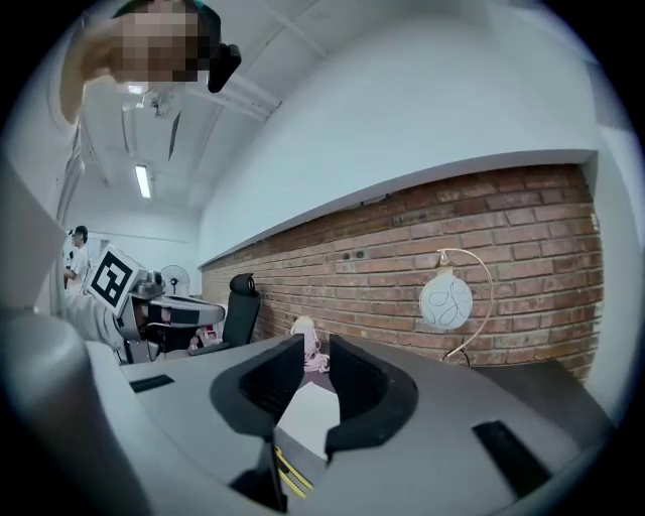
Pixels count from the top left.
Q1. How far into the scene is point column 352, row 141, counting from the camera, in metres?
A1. 0.561 m

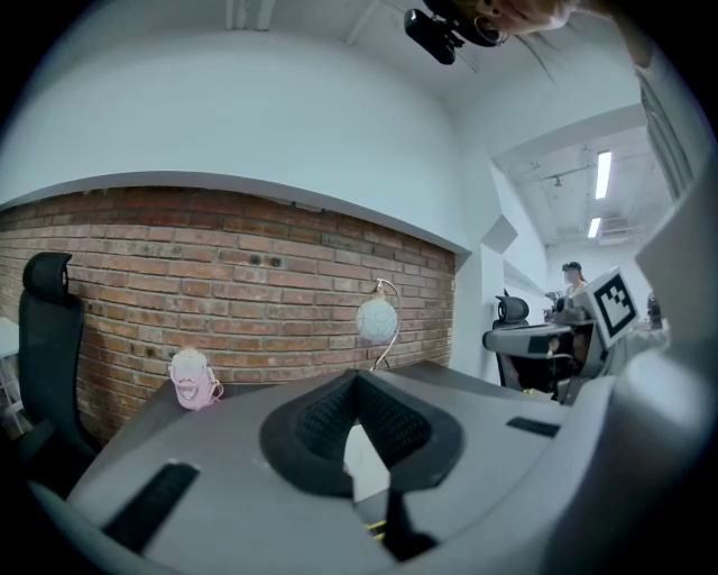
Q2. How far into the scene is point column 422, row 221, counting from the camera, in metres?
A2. 0.721 m

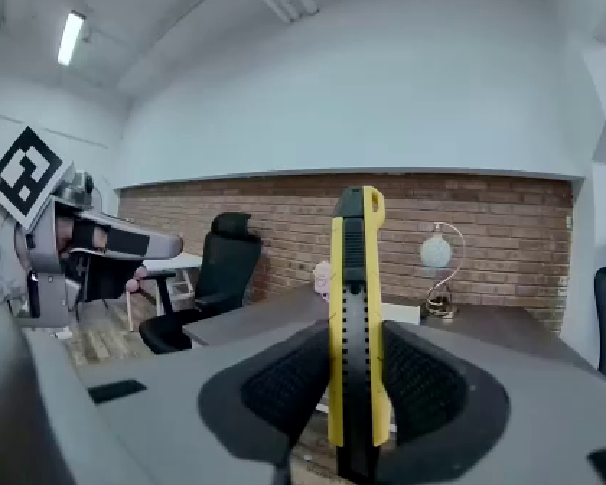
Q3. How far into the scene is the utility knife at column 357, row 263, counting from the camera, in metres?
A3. 0.119 m

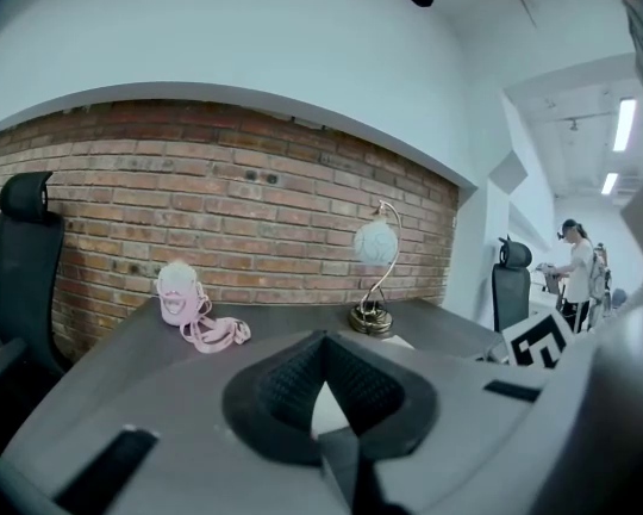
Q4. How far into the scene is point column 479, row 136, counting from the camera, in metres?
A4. 0.698 m

